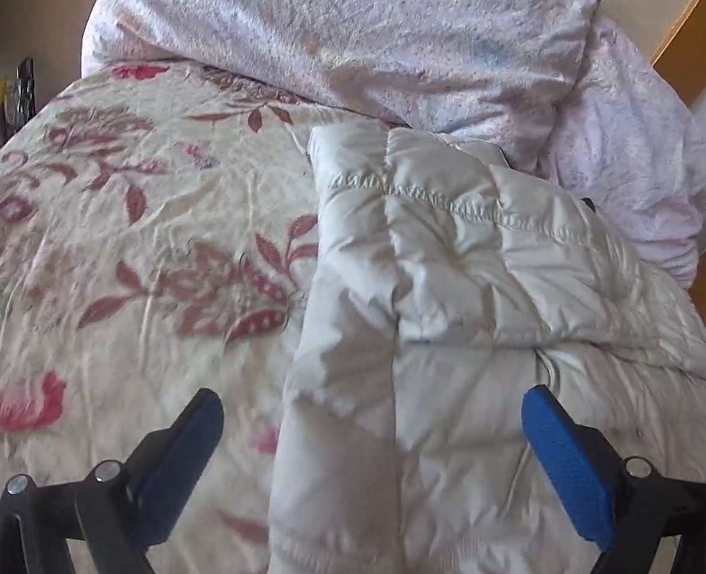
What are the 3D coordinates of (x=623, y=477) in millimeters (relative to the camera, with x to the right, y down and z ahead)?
(59, 42, 58)

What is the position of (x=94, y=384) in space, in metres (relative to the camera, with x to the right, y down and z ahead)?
(-0.123, 0.045, 0.141)

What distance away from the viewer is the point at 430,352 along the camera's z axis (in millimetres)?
192

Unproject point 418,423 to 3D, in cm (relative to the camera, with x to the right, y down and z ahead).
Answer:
(3.0, 6.4, 16.4)

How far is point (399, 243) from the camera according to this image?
212 millimetres

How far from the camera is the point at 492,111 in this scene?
387 mm

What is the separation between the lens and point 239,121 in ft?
1.019

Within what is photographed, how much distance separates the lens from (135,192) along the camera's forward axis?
0.216 m

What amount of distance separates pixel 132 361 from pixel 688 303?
607 millimetres

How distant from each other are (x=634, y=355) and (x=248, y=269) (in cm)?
33.4

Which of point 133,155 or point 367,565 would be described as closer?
point 367,565

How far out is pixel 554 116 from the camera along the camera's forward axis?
437 mm

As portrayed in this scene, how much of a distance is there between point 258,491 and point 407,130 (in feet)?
0.881

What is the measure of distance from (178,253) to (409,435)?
16.3 cm

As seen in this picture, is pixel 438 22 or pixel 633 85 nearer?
pixel 438 22

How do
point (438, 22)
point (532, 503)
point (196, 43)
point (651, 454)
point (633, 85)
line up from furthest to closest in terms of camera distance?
point (633, 85) → point (438, 22) → point (196, 43) → point (651, 454) → point (532, 503)

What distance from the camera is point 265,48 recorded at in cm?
32.9

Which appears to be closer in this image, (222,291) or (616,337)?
(222,291)

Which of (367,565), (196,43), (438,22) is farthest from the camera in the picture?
(438,22)

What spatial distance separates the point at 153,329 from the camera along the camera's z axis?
0.562ft

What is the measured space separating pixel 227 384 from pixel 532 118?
18.51 inches

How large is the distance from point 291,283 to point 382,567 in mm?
162

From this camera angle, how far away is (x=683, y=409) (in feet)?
0.808
